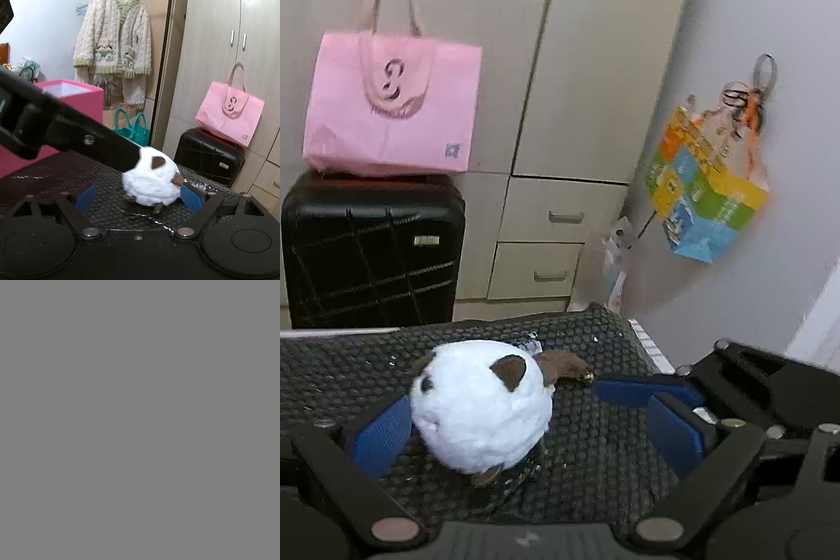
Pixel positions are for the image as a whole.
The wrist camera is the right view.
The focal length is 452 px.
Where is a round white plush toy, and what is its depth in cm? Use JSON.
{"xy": [483, 404], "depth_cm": 21.3}
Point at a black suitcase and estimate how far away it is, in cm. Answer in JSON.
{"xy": [374, 253], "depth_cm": 79.4}
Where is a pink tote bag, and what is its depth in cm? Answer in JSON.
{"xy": [392, 103], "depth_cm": 74.3}
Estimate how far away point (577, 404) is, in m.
0.303
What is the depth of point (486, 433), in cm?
21.4
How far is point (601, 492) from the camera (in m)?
0.248
